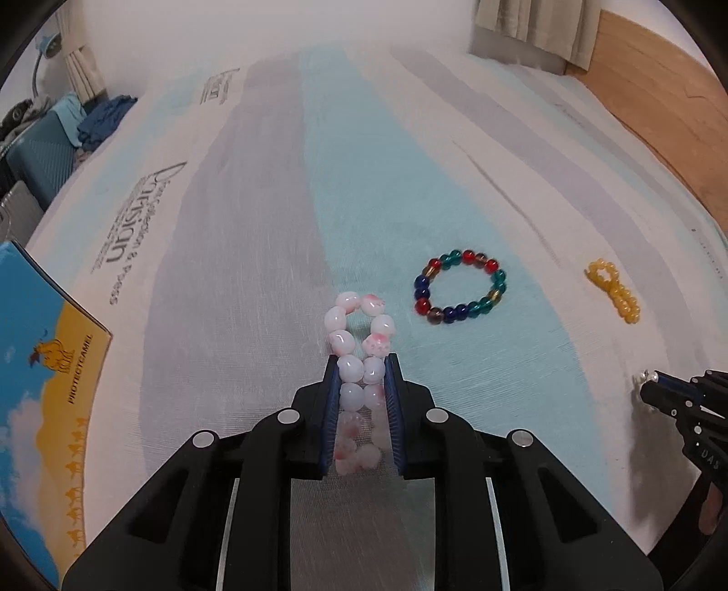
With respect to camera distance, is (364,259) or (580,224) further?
(580,224)

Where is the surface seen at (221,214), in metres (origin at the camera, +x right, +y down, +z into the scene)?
(-0.134, -0.081, 0.236)

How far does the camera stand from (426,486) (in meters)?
0.12

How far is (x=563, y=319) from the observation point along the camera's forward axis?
17.1 centimetres

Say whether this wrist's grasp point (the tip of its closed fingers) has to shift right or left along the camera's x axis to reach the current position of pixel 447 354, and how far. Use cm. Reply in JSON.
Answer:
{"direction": "right", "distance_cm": 5.2}

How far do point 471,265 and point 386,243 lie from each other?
6.6 centimetres

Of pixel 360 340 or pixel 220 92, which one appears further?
pixel 220 92

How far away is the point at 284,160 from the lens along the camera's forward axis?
0.956 feet

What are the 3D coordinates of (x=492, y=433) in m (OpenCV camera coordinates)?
(0.074, 0.076, 0.133)

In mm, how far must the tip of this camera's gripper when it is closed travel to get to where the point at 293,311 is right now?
68

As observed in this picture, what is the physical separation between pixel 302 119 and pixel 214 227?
26.8cm

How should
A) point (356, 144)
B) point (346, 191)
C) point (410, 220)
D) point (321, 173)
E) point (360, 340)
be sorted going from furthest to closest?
point (356, 144), point (321, 173), point (346, 191), point (410, 220), point (360, 340)

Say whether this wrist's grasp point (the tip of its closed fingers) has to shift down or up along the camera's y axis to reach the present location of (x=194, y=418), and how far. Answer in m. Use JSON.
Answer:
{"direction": "down", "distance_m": 0.035}

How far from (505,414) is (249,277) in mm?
192

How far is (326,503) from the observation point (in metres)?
0.11

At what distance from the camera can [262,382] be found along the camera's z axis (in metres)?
0.15

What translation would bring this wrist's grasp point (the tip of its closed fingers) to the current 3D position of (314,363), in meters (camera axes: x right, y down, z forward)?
(-0.026, 0.001, 0.024)

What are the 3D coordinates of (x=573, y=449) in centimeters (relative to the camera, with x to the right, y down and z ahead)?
(13.5, 9.6, 12.1)

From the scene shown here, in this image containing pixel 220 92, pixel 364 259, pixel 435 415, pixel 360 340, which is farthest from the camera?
pixel 220 92

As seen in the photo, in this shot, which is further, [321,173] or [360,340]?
[321,173]

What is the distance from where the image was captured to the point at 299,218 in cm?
22.8

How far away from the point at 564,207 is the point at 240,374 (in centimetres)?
36.0

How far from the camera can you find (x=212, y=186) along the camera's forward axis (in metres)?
0.27

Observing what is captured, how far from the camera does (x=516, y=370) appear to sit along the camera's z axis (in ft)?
0.50

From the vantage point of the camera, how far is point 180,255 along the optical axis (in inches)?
8.14

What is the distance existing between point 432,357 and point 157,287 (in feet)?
0.71

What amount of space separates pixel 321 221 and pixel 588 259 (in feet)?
0.84
